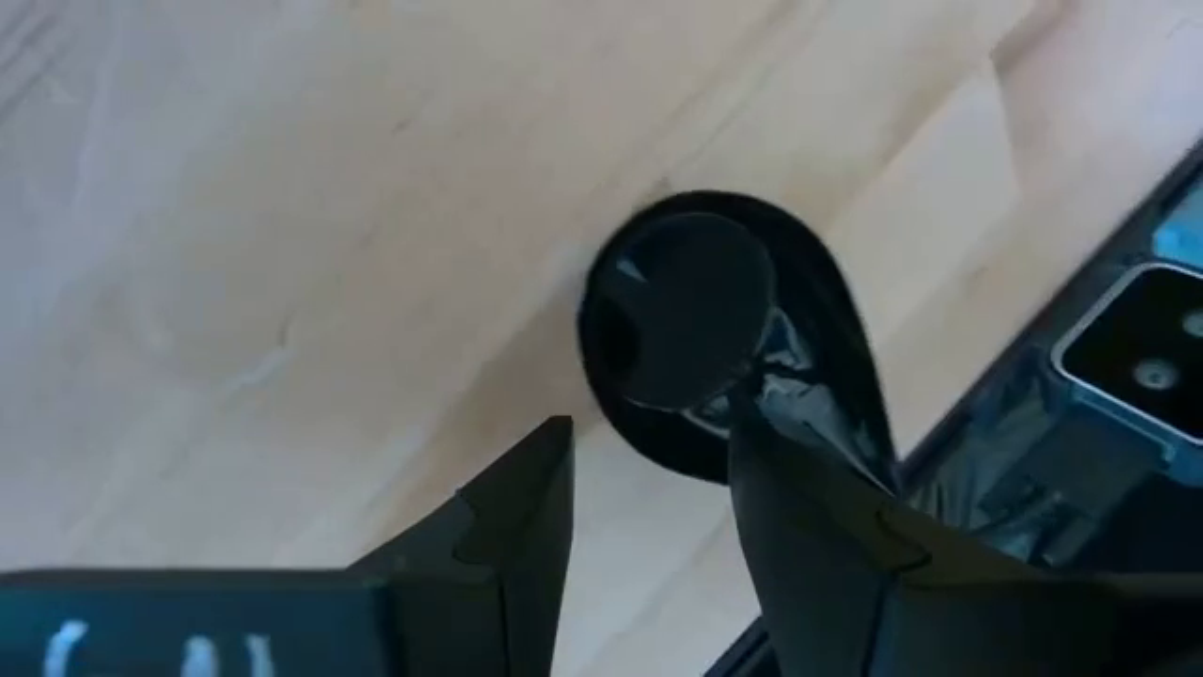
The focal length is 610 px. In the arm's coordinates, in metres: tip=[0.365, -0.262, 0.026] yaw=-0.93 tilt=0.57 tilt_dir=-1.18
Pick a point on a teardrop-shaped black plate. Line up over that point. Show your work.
Teardrop-shaped black plate: at (700, 322)
Where the gripper would land: (661, 449)
Error right in the image ≈ 0.006 m
Error up in the image ≈ 0.024 m
Image right, in the arm's axes = (cos(yaw), sin(yaw)) = (cos(-0.93), sin(-0.93)) = (0.598, -0.802)
Image up, in the arm's axes = (-sin(yaw), cos(yaw)) = (0.802, 0.598)
Move = error right · image right + error up · image up = 0.006 · (0.598, -0.802) + 0.024 · (0.802, 0.598) = (0.023, 0.010) m
Goal = tip + move = (0.365, -0.262) + (0.023, 0.010) = (0.388, -0.252) m
Length of the move = √(0.023² + 0.010²) = 0.025 m
Lined up already (within 0.02 m)? 0.025 ≥ 0.02, so no
